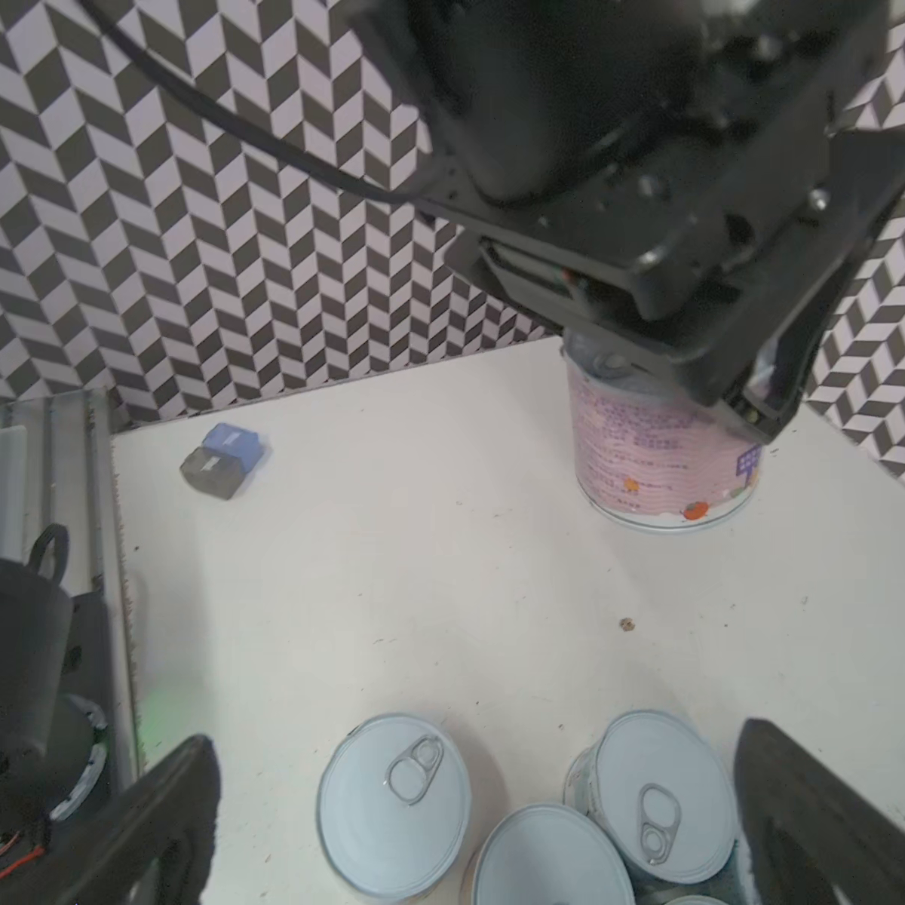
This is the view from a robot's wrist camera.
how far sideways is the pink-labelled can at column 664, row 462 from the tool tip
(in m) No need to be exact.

Best guess: 0.06 metres right.

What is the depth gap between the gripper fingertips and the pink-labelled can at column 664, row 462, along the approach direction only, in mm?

78 millimetres ahead.

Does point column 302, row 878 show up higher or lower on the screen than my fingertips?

In the picture, point column 302, row 878 appears lower than the fingertips.

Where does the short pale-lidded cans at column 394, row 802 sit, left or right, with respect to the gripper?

left

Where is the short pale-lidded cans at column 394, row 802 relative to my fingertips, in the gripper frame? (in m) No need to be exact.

Go 0.03 metres left, 0.15 metres down and 0.09 metres forward.

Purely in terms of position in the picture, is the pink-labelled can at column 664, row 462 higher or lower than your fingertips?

In the picture, the pink-labelled can at column 664, row 462 appears higher than the fingertips.

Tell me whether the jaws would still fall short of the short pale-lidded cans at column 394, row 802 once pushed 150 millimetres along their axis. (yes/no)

no

